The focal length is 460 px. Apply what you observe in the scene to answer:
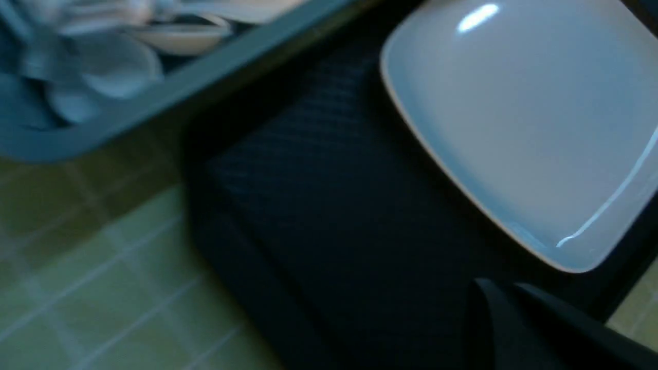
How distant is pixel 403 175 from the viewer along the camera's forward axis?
0.326 m

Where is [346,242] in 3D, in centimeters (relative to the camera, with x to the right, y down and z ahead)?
(1.0, 3.4, 30.5)

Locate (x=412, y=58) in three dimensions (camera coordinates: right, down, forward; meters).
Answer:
(0.060, -0.098, 0.345)

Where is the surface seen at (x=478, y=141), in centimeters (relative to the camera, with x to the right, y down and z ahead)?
(11.0, -3.7, 34.8)

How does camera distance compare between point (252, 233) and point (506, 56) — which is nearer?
point (252, 233)

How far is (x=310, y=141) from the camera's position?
0.314 metres

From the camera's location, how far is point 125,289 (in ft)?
0.856

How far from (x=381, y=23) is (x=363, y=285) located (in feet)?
0.636

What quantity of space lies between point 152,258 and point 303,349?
102 millimetres

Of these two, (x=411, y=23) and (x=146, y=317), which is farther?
(x=411, y=23)

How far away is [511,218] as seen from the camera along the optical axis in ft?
1.098

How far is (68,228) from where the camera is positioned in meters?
0.260

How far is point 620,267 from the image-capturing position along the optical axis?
1.160 feet

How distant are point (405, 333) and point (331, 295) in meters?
0.055

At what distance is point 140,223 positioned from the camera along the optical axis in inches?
10.76

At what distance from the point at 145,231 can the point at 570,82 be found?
0.344m

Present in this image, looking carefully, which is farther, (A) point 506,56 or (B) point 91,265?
(A) point 506,56

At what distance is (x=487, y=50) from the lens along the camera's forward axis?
0.372 m

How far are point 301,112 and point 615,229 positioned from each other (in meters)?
0.253

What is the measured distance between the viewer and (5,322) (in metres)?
0.236

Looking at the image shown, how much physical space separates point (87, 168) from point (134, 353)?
0.110 meters
